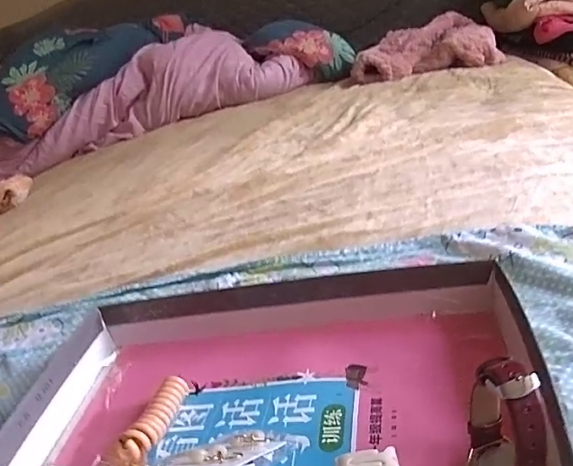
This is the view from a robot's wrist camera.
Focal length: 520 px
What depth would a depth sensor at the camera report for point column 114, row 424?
roughly 12.0in
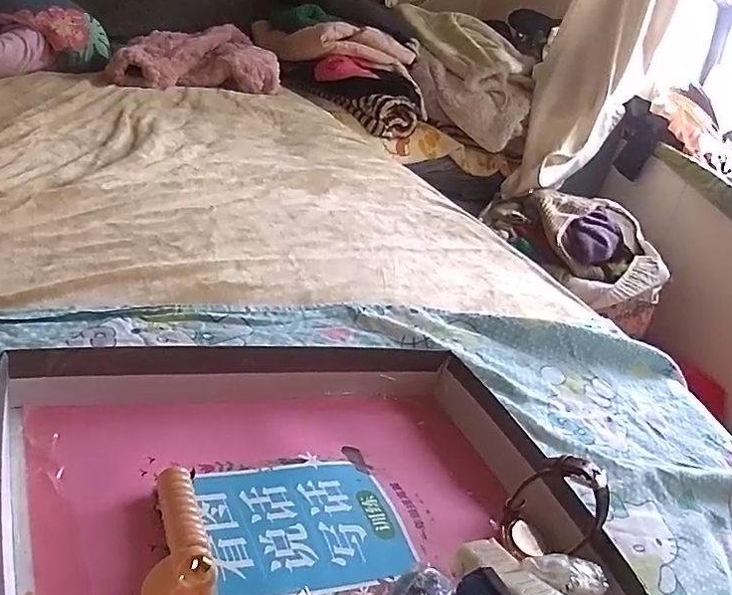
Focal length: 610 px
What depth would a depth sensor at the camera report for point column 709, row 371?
roughly 64.0in
